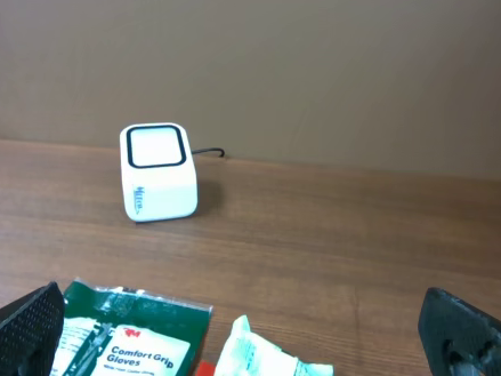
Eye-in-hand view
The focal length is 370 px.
Question: Does the white box-shaped barcode scanner measure more than 18cm in width? (yes/no)
Answer: No

Question: What vertical direction in the picture is the package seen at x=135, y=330 from the white box-shaped barcode scanner, up or down?
Answer: Down

Question: Does sliding the package across to the white box-shaped barcode scanner bring it closer to the camera or take it farther from the camera?
Answer: Farther

Question: For horizontal centring in the photo, must the white box-shaped barcode scanner travel left or right?
Answer: Right

